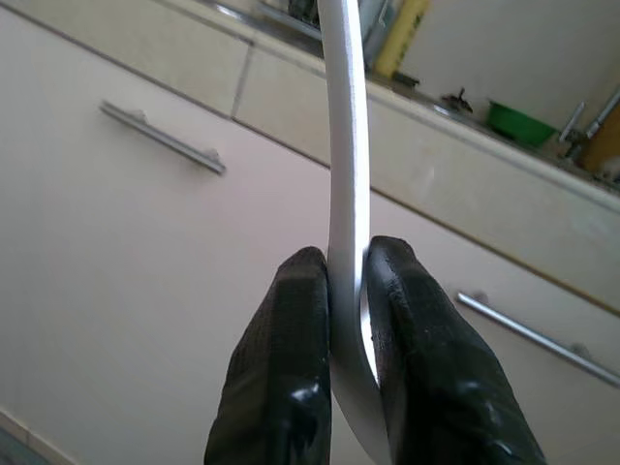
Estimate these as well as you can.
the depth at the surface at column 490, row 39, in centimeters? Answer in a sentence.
Along the camera's viewing axis, the surface at column 490, row 39 is 79.2 centimeters out.
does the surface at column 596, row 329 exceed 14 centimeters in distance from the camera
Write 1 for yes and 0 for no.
1
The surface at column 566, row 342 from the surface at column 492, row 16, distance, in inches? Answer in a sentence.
A straight line from the surface at column 566, row 342 to the surface at column 492, row 16 would be 27.2 inches long.
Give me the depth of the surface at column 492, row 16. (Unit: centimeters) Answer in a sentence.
Relative to the camera, the surface at column 492, row 16 sits at a depth of 78.1 centimeters.
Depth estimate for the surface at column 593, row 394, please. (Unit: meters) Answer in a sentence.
Along the camera's viewing axis, the surface at column 593, row 394 is 0.355 meters out.
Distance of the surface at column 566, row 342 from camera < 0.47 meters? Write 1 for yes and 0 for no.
1
